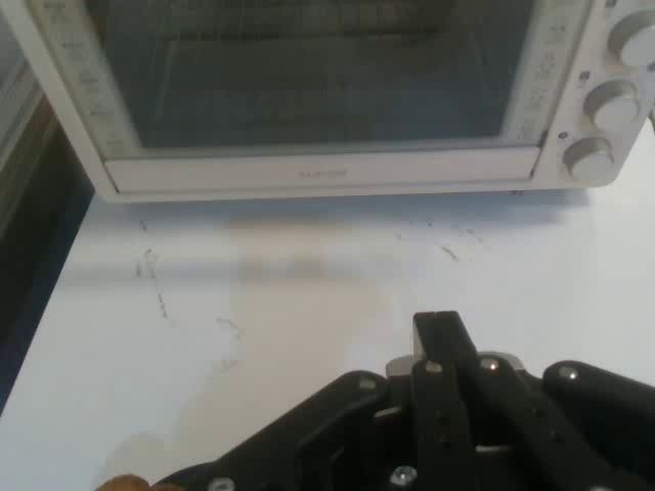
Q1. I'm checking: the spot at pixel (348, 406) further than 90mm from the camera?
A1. Yes.

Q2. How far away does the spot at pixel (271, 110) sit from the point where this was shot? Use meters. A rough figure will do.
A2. Approximately 0.53m.

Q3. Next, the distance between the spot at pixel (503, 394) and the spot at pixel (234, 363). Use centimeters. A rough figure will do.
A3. Approximately 43cm.

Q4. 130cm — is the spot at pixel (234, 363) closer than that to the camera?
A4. Yes.

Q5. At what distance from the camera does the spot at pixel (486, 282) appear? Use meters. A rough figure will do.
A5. Approximately 0.58m.

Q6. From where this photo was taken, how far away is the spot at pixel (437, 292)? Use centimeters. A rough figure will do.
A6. Approximately 57cm.

